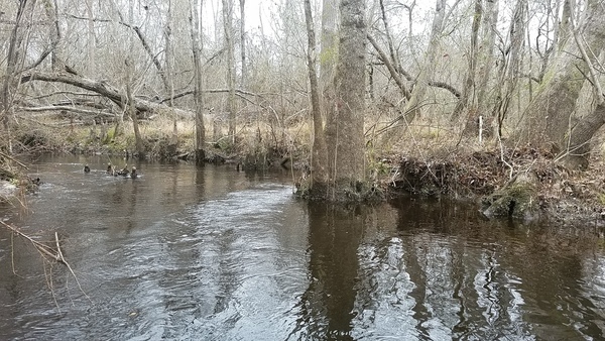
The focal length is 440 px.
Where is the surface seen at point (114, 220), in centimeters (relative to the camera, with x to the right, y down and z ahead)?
(-366, 97, 858)

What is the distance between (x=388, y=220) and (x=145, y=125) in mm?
18366

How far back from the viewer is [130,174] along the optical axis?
50.2 feet

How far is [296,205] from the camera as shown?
10.6 m

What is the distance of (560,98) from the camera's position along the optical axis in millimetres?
10617

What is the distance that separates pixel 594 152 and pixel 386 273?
7335mm

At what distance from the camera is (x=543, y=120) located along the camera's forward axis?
10.8 m

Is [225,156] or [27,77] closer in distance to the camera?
[27,77]

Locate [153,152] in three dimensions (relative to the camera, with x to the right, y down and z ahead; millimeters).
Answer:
(-7584, -900, 22500)

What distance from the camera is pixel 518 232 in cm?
833

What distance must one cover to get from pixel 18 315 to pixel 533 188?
947 cm

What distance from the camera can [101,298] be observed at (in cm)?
490

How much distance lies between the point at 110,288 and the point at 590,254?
6999 mm

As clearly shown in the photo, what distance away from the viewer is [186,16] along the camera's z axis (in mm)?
28141

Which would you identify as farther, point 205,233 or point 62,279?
point 205,233

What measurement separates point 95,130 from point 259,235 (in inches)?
882

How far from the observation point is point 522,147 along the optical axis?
11.0m

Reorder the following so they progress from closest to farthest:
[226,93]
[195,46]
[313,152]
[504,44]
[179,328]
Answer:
[179,328] → [313,152] → [504,44] → [195,46] → [226,93]

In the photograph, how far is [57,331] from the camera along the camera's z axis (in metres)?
4.14

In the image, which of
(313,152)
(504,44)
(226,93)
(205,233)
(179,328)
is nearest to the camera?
(179,328)

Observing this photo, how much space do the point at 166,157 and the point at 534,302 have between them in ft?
65.0

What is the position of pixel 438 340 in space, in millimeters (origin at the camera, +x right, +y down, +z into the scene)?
(1280, 1603, 4164)

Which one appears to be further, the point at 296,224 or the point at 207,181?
the point at 207,181
